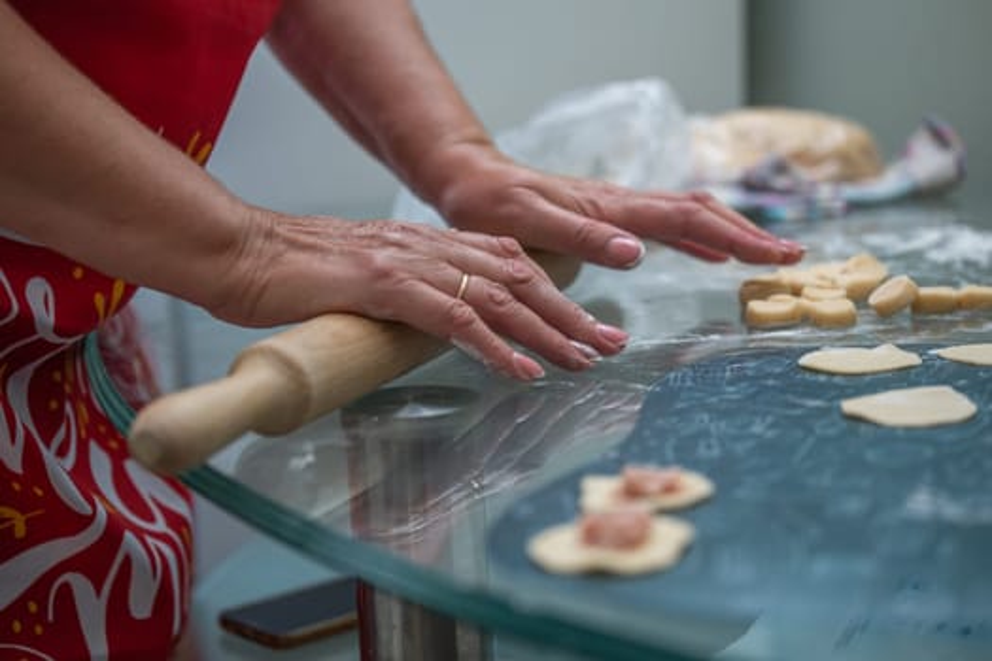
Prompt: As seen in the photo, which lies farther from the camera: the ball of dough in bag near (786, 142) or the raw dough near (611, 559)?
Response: The ball of dough in bag is farther.

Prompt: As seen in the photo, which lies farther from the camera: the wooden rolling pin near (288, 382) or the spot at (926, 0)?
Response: The spot at (926, 0) is farther.

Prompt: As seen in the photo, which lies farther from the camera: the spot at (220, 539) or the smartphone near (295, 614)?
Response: The spot at (220, 539) is farther.

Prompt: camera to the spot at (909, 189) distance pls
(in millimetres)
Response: The depth is 1567 millimetres.

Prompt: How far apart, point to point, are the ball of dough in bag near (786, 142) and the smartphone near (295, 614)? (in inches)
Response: That's roughly 26.8 inches.

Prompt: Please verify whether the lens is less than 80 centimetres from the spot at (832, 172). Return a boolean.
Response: false

